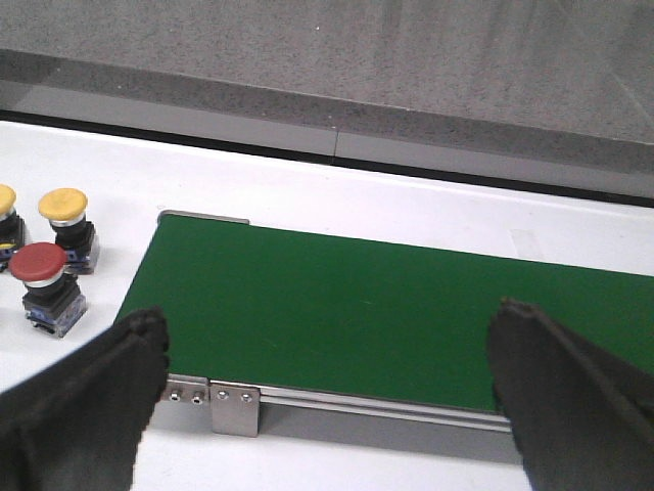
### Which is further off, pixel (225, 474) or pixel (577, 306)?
Pixel (577, 306)

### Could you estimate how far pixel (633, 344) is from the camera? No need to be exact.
0.40 metres

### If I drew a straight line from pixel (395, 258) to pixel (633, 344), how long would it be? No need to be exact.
0.19 metres

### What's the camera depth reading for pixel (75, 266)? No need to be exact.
0.46 metres

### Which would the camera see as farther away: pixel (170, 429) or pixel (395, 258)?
Pixel (395, 258)

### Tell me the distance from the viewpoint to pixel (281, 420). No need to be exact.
0.39 metres

